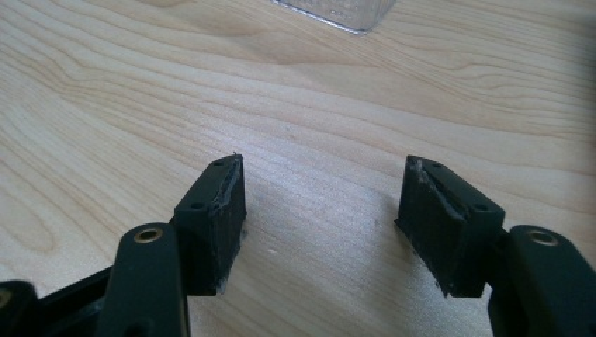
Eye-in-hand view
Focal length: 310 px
what is distance of the point at column 113, row 18 to the camera

I'd say 6.4 inches.

The point at column 425, row 202 further away than the point at column 449, row 143?

no

Give me the depth of the point at column 340, row 183.

The camera is 4.5 inches from the point at column 340, row 183.

Is the point at column 228, row 124 less than 2 inches out from the lens?

no

Depth estimate for the point at column 568, row 146, please.

I'd estimate 4.8 inches.

